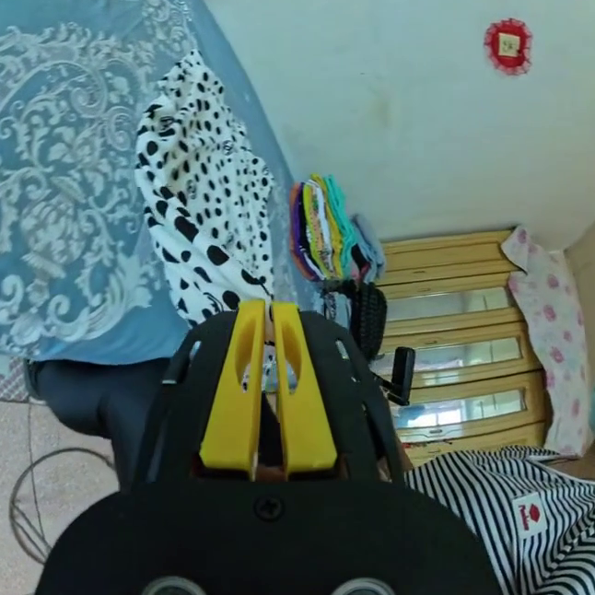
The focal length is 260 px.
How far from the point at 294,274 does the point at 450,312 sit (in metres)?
1.932

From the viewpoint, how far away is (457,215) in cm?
246.9

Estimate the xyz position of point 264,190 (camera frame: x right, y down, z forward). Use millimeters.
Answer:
(-141, -493, 1124)

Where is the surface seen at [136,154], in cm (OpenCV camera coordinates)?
(-32.2, -30.5, 42.3)

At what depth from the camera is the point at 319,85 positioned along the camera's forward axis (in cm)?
123.3

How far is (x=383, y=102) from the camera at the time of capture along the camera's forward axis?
1.339 metres

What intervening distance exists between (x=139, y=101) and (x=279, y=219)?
1.022m

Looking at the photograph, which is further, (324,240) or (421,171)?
(421,171)

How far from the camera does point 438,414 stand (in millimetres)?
2317

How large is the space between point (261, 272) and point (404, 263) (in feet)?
7.337

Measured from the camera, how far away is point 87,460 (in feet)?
2.544

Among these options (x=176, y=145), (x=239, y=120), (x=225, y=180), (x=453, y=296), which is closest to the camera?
(x=176, y=145)

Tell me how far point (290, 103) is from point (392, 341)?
2.256m

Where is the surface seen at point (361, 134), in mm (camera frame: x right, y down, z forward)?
(469, -1130, 1594)

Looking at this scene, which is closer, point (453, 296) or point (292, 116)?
point (292, 116)

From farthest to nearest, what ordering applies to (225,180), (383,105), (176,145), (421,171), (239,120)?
(421,171) > (383,105) > (239,120) > (225,180) > (176,145)

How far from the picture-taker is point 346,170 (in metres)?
1.920

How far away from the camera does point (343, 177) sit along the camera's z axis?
78.06 inches

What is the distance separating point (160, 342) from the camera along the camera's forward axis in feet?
1.496

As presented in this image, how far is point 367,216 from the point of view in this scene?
2514 millimetres

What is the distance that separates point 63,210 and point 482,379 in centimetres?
322.6

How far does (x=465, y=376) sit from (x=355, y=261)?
5.496 feet

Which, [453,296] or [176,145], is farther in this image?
[453,296]
